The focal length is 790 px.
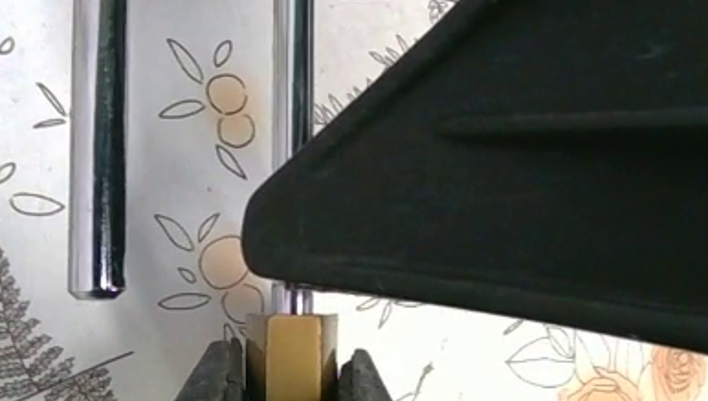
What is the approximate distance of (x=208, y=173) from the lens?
0.169 m

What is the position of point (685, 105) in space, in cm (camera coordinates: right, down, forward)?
(3.8, -1.1, 9.4)

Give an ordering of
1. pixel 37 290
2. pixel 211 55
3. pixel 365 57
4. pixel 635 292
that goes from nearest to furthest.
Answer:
pixel 635 292 < pixel 37 290 < pixel 211 55 < pixel 365 57

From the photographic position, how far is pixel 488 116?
0.103 metres

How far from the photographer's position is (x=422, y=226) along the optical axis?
0.353 ft

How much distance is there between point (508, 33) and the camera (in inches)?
4.09

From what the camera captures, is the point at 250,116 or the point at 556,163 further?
the point at 250,116

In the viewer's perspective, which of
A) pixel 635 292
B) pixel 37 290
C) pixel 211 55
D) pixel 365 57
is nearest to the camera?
pixel 635 292

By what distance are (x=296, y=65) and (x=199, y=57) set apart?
48 millimetres

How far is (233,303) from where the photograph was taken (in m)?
0.168

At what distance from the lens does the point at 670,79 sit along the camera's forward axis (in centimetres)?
9.5

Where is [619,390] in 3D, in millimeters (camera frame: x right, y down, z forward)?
(78, 56, 233)

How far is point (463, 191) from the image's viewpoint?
0.105 meters

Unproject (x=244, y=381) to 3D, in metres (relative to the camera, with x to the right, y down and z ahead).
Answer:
(-0.017, 0.028, 0.120)

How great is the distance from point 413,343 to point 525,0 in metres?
0.109

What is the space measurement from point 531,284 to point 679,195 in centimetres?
2.0

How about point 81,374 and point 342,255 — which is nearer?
point 342,255

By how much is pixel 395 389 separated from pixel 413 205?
92 mm

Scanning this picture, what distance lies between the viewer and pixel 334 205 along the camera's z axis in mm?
113

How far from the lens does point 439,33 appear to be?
107 millimetres
